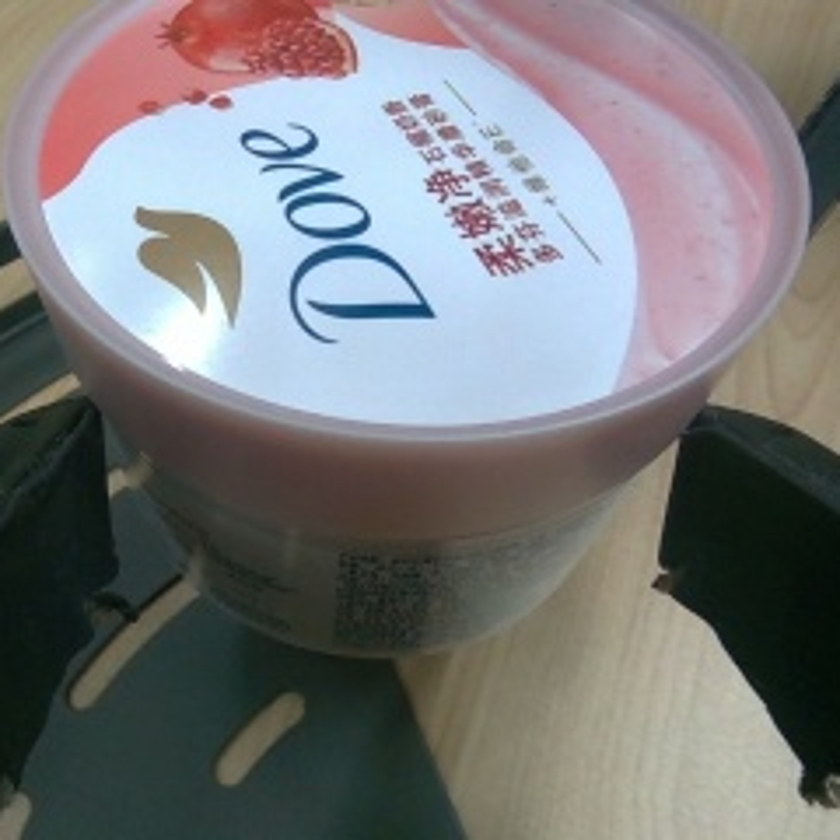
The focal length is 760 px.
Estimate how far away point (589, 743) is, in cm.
16.7
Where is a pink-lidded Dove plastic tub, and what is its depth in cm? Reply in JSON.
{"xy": [407, 222], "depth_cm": 7.6}
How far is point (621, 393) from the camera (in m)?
0.066
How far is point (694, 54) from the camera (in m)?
0.089
